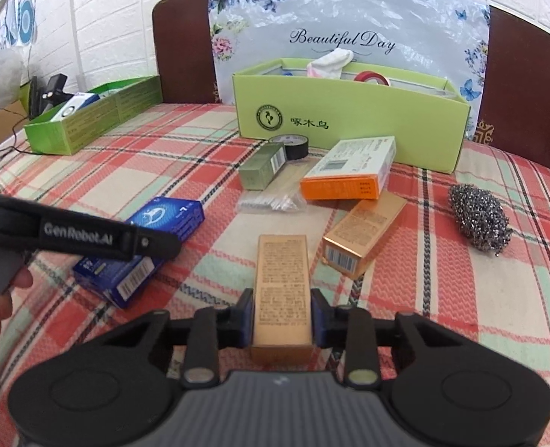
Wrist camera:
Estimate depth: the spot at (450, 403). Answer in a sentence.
Looking through the camera, the spot at (450, 403) is about 0.040 m away.
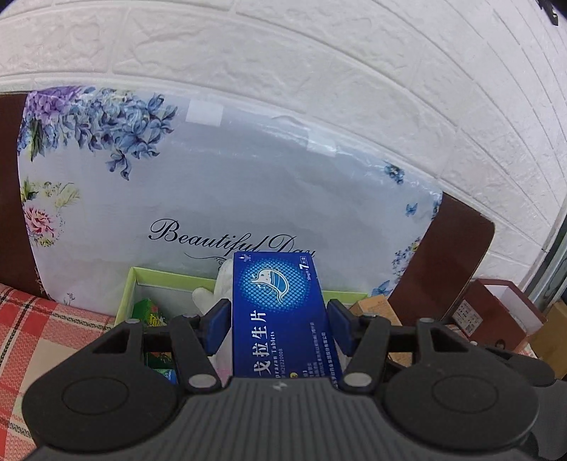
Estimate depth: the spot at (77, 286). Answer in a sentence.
Looking through the camera, the spot at (77, 286) is about 0.241 m away.
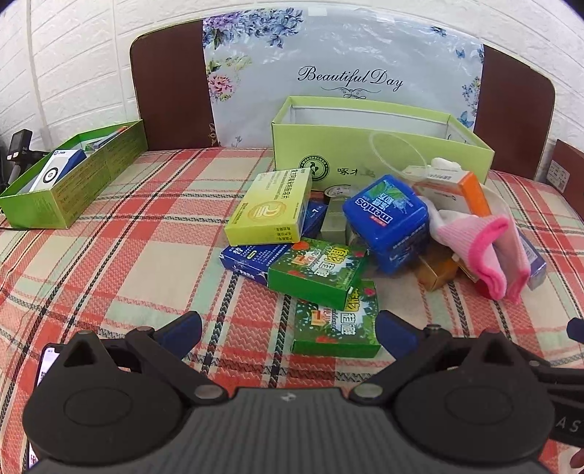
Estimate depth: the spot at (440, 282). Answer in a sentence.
Looking through the camera, the spot at (440, 282) is about 0.213 m away.
